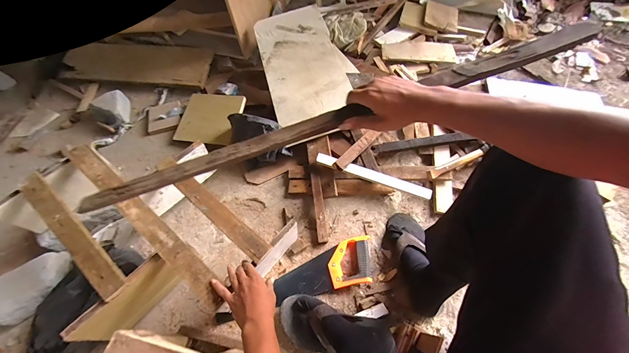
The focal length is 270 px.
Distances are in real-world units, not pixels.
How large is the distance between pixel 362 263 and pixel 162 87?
102.4 cm

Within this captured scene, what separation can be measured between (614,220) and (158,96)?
160.0cm

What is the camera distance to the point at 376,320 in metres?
0.668

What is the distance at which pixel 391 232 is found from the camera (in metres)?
0.770

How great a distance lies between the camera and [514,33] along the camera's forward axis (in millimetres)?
1124

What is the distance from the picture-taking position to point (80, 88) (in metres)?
1.125

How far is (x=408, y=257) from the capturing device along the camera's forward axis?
70.6 centimetres

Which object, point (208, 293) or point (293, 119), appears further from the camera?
point (293, 119)

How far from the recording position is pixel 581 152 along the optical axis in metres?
0.293

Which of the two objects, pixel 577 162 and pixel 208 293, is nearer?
pixel 577 162

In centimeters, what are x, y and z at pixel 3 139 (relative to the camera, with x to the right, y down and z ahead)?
(-115.5, -13.6, 100.5)

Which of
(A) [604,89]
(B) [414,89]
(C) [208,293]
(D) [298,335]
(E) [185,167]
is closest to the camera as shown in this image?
(B) [414,89]

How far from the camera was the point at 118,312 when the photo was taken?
56.1 centimetres

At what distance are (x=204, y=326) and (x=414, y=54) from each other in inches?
44.91

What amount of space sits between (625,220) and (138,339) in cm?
126.2

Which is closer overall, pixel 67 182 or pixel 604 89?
pixel 67 182

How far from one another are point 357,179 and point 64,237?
71.0 cm

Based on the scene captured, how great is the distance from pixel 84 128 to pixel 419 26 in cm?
138.4

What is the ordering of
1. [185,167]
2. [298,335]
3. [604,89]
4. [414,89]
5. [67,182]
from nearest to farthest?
1. [414,89]
2. [185,167]
3. [298,335]
4. [67,182]
5. [604,89]

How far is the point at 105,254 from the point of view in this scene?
575 millimetres

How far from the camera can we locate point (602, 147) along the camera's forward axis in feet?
0.914

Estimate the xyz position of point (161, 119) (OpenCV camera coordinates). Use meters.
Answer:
(-0.566, -0.209, 0.998)

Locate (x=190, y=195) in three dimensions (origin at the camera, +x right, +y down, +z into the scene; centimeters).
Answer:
(-29.8, 4.5, 64.9)
